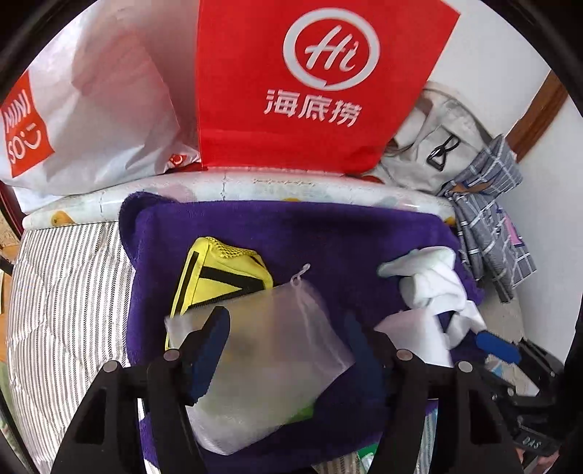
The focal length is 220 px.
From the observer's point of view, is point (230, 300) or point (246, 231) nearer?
point (230, 300)

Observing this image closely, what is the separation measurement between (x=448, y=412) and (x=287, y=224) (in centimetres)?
18.0

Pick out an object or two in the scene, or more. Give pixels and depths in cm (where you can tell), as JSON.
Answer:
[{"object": "red Haidilao bag", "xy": [310, 84], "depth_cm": 16.0}, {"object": "white Miniso bag", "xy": [84, 119]}, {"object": "sock", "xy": [438, 284], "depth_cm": 16.0}, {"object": "yellow-and-black pouch", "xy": [218, 273], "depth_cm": 16.3}, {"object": "frosted translucent pouch", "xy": [277, 349]}, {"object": "block", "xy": [415, 335], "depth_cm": 13.8}]

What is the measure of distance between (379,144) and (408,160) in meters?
0.076

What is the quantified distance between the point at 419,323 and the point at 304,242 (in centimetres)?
12.4

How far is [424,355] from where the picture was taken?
13.0 centimetres

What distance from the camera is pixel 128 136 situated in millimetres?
142

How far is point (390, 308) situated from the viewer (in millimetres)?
205

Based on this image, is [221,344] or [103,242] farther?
[103,242]

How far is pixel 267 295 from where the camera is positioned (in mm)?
159

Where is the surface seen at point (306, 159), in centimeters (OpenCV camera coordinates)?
(2.2, -10.8, 24.3)

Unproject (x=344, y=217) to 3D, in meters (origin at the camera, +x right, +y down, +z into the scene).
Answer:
(0.055, -0.034, 0.211)

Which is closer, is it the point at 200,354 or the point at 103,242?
the point at 200,354

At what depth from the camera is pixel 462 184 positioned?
26.2 centimetres

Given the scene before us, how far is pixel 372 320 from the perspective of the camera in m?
0.196

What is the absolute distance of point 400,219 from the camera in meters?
0.231

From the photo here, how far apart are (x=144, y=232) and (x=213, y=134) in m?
0.124

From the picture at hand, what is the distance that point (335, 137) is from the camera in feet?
0.719
